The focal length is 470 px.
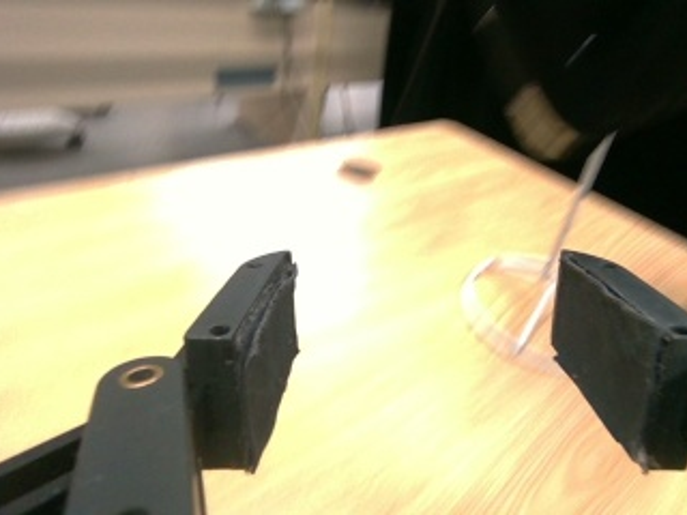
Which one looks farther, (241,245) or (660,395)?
(241,245)

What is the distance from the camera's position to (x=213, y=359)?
0.070 m

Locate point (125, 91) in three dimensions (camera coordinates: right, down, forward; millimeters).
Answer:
(-628, -481, 1387)

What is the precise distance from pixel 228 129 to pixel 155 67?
68.1cm

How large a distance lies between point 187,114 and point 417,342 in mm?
2091

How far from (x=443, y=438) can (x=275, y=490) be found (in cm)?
10.2

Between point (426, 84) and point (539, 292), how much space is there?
49.73 inches

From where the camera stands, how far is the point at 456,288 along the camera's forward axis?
1.311ft

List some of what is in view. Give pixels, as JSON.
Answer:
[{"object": "bag", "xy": [606, 54]}]

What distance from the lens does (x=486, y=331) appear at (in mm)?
358

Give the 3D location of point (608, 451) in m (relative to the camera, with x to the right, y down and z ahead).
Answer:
(0.167, 0.123, 0.281)

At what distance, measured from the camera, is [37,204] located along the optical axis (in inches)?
16.84

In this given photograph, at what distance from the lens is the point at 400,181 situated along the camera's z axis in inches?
21.82

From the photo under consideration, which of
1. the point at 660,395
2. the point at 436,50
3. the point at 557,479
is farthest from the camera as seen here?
the point at 436,50

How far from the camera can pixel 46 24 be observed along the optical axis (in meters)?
1.197

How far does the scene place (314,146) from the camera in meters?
0.605

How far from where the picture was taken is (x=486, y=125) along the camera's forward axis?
4.661 feet

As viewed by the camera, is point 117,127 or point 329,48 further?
point 117,127
